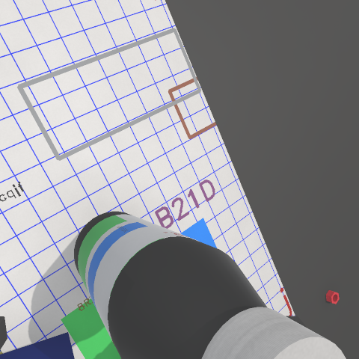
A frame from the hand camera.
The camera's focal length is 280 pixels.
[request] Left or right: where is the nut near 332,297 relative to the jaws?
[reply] Right
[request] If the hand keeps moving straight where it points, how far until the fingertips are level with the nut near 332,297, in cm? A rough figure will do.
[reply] 12 cm
